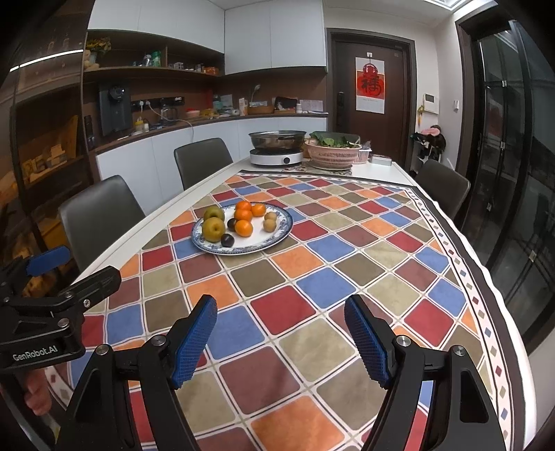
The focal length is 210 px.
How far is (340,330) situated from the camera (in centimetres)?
24.2

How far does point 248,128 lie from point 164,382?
87.51 inches

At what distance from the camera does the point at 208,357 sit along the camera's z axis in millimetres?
212

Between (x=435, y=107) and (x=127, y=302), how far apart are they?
106.16 inches

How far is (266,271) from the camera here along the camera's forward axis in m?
0.343

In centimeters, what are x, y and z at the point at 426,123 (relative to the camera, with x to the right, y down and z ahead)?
(155.4, -123.0, 164.1)

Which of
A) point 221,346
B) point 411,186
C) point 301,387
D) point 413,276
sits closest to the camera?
point 301,387

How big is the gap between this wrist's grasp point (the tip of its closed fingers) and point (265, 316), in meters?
0.154

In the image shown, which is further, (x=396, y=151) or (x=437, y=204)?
(x=396, y=151)

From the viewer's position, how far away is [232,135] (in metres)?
1.831

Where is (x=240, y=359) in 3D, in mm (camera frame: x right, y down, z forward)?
(-45, 137, 213)

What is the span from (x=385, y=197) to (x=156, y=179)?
3.885ft

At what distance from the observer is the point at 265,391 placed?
0.180 m

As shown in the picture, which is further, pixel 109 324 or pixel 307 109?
pixel 307 109

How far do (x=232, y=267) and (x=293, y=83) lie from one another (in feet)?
7.285

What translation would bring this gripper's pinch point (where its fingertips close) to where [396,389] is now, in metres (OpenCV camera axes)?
(0.037, 0.013, -0.080)

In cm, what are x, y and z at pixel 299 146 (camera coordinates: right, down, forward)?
(8.4, -41.6, 89.4)

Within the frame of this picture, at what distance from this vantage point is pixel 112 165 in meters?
0.764

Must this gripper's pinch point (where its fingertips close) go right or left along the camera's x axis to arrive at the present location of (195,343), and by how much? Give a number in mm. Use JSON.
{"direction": "left", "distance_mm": 39}

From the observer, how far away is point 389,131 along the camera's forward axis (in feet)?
6.474

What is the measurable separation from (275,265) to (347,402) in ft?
0.788

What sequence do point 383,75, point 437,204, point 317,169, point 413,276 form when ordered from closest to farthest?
point 413,276
point 437,204
point 317,169
point 383,75

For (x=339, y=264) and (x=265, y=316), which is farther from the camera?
(x=339, y=264)

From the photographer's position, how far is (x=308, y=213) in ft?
1.678

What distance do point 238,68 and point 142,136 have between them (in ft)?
4.440

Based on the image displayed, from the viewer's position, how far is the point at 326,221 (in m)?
0.475

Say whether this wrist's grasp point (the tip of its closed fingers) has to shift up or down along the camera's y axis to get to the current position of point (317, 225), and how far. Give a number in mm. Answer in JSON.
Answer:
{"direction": "up", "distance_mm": 65}
